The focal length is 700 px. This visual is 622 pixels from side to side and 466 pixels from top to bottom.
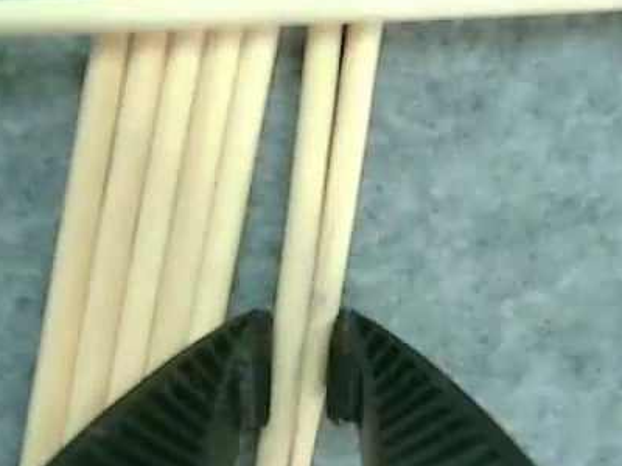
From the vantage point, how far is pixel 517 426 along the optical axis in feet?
0.405

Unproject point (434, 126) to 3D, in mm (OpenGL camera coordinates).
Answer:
(21, 18, -115)

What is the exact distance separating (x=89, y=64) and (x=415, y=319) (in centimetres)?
6.7

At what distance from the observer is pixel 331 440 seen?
0.121 metres

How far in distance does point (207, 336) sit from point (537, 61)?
7.0 centimetres

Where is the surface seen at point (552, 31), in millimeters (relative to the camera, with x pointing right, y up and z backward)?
(40, 33, -114)

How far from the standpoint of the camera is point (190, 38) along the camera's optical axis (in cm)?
10.7

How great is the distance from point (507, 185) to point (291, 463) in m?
0.060

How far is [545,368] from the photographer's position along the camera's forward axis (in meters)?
0.122

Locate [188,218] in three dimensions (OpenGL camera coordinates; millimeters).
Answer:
(-19, 2, -111)

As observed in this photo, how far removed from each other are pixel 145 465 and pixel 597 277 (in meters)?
0.080

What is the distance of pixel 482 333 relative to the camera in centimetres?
12.0

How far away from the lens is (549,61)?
0.115 meters

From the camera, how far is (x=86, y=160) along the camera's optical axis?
4.32 inches

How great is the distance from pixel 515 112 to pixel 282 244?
4.5 cm

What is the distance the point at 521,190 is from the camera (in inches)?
4.62

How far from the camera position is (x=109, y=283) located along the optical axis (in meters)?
0.111
